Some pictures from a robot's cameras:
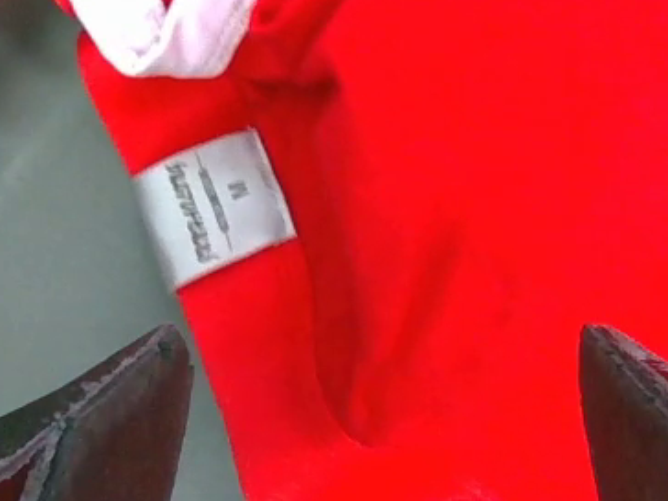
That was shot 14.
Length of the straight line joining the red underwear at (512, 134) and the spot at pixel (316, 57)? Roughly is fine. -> Best guess: 0.04 m.
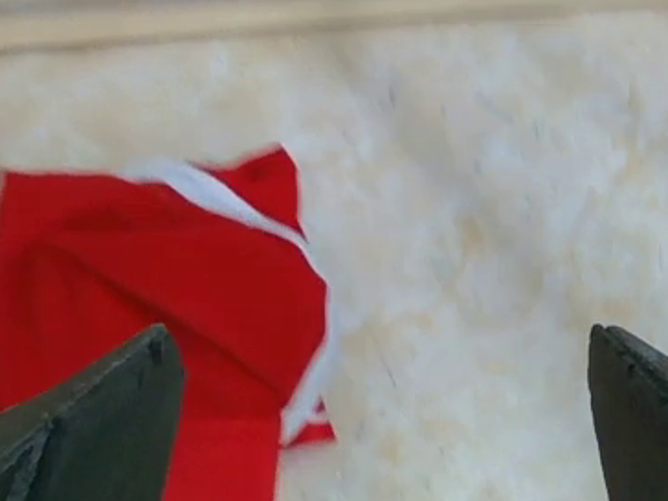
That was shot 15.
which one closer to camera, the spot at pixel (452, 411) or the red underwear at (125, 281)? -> Going with the red underwear at (125, 281).
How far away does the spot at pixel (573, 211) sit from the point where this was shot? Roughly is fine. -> Roughly 0.40 m from the viewpoint.
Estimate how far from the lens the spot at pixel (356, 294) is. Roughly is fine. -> It's 0.36 m away.
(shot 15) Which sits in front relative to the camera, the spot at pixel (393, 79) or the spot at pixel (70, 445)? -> The spot at pixel (70, 445) is closer to the camera.
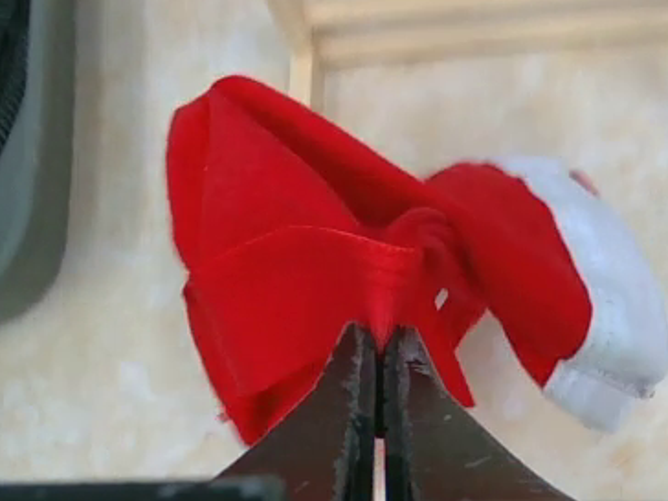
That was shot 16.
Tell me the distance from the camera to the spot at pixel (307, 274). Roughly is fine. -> The spot at pixel (307, 274) sits about 0.16 m away.
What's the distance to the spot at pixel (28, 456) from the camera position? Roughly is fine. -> Around 0.41 m.
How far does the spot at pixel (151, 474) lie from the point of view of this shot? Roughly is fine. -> Its depth is about 0.39 m.
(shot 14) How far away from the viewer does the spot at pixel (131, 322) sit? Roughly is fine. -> Estimated at 0.20 m.
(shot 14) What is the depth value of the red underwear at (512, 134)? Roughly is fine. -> I'd say 0.15 m.
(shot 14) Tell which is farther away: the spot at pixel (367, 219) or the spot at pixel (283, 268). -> I'd go with the spot at pixel (283, 268).
